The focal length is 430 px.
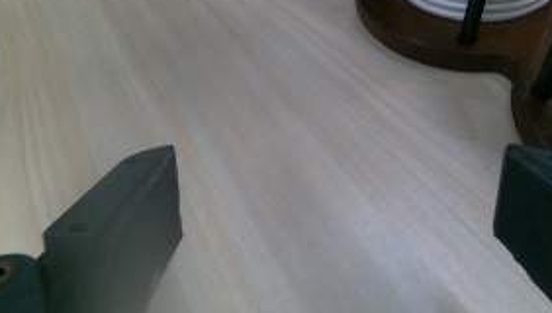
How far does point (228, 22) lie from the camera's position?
0.225 meters

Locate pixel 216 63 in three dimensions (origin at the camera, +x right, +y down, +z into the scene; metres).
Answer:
(-0.029, -0.045, 0.207)

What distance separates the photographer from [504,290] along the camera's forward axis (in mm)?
127

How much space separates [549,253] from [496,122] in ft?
0.323

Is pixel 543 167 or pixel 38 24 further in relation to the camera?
pixel 38 24

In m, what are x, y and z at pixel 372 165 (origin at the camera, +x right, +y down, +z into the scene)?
(0.037, 0.003, 0.160)

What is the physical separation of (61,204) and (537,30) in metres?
0.208

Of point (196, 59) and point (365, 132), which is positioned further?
point (196, 59)

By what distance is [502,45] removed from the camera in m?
0.169

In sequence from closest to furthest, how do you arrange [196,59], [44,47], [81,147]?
[81,147] → [196,59] → [44,47]

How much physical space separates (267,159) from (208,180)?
24mm

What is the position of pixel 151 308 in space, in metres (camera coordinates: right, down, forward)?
(-0.041, 0.050, 0.143)

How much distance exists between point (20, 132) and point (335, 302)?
16.3 cm

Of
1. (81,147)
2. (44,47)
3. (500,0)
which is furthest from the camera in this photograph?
(44,47)

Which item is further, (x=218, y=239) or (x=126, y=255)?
(x=218, y=239)

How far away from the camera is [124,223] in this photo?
70mm

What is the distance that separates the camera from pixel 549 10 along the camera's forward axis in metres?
0.176

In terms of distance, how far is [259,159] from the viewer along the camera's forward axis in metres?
0.170

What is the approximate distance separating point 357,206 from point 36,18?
0.735ft

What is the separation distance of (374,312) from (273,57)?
0.124 meters

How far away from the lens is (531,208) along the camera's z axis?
7.9cm

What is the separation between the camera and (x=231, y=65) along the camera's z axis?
0.672 ft

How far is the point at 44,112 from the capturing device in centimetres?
20.7
